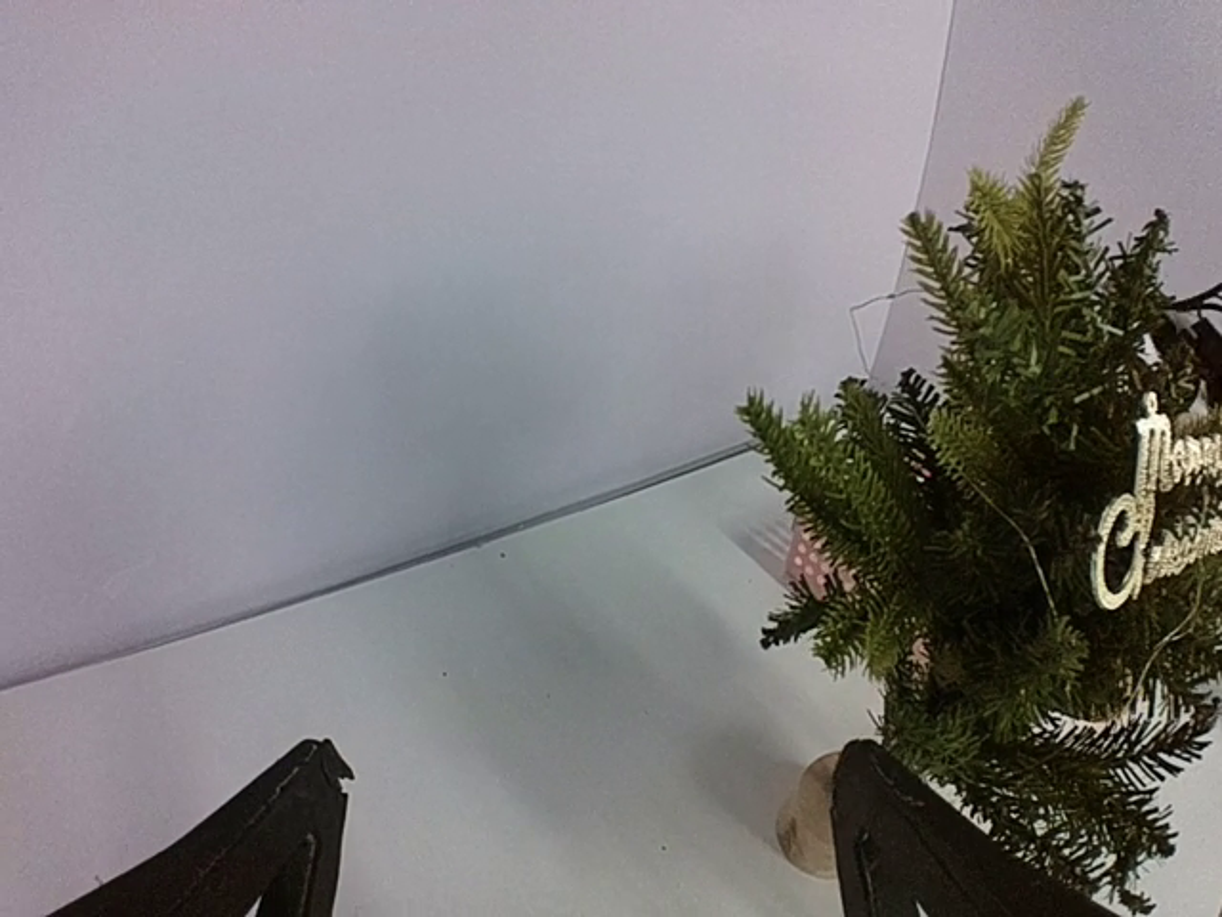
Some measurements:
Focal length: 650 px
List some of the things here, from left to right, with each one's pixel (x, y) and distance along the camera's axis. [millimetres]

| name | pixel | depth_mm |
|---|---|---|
| beige cylindrical object | [804, 831] | 334 |
| green artificial christmas tree | [1049, 673] | 146 |

